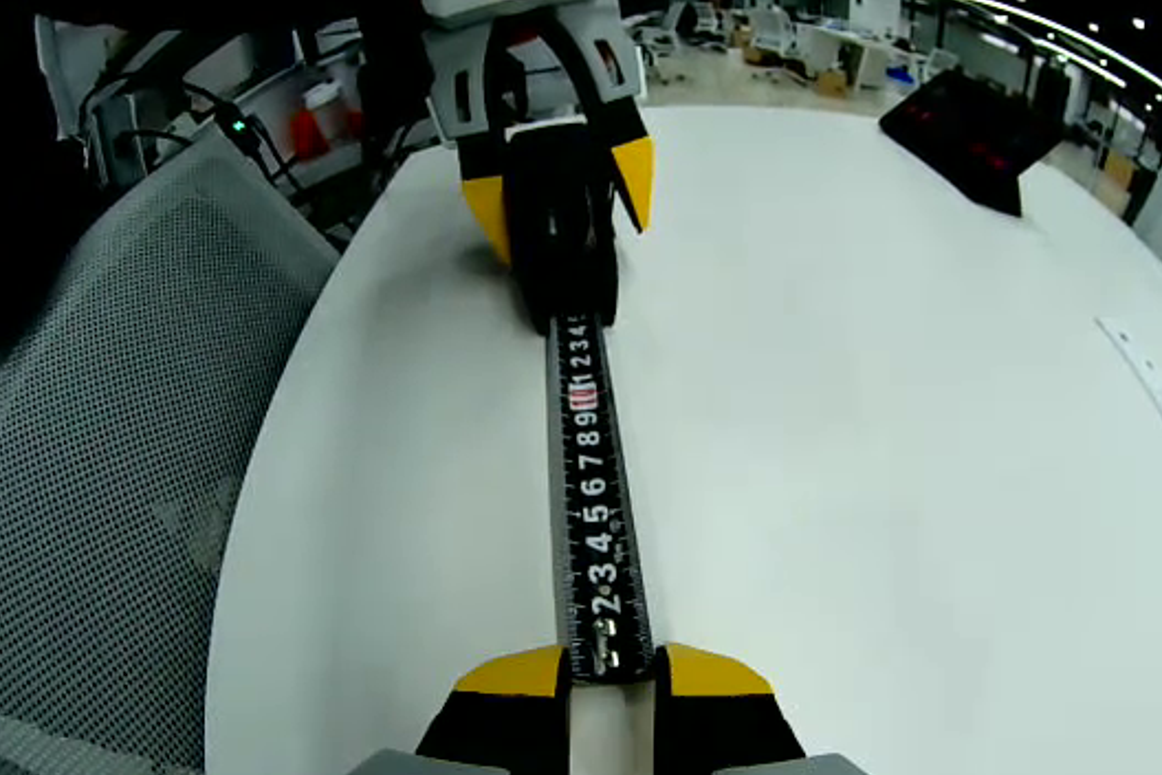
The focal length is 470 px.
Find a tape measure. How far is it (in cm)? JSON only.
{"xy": [604, 621], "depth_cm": 12.2}
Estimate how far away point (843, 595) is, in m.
0.129
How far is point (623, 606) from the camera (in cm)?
12.5
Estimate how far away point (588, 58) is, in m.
0.174
